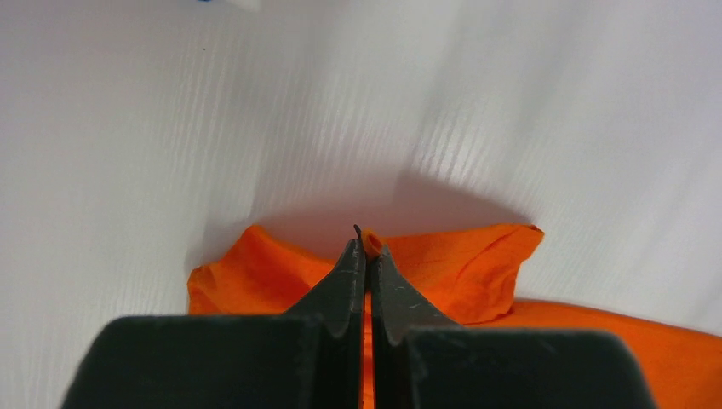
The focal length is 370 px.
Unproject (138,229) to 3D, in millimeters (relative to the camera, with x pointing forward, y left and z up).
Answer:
(204, 128, -14)

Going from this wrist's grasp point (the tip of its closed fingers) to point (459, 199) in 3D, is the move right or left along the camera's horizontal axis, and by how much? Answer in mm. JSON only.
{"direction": "right", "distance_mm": 55}

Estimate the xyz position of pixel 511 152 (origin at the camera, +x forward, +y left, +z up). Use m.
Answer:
(0.213, -0.083, 0.030)

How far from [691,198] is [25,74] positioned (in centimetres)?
38.4

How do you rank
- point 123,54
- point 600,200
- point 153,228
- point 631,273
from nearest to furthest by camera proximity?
point 123,54 < point 153,228 < point 600,200 < point 631,273

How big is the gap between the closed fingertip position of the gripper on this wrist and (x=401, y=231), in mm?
77

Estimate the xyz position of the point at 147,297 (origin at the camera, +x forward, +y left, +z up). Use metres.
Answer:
(0.221, 0.133, -0.056)

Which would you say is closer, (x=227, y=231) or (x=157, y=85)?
(x=157, y=85)

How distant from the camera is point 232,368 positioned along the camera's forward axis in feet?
0.103

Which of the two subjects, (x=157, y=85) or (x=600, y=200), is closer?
(x=157, y=85)

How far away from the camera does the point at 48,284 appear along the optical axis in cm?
21.0

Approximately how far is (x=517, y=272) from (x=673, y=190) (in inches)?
4.52

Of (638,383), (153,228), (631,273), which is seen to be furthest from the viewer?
(631,273)

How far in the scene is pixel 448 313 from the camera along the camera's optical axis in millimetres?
238

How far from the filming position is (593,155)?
8.63 inches

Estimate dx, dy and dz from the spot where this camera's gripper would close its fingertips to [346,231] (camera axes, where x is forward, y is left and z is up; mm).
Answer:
(70, 13, 3)

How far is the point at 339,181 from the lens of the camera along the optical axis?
20.7 cm

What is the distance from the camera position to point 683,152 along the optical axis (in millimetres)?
226

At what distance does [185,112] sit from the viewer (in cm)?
18.5

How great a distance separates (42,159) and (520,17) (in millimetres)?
254

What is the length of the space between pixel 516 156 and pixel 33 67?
249mm

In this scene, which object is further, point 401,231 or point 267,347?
point 401,231

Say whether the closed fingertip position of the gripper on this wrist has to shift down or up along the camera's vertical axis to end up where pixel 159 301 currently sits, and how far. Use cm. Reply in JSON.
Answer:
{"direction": "down", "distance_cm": 4.0}

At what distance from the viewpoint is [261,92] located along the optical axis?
0.608ft

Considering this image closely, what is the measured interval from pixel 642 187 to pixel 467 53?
0.147m

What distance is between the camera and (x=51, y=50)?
6.62 inches
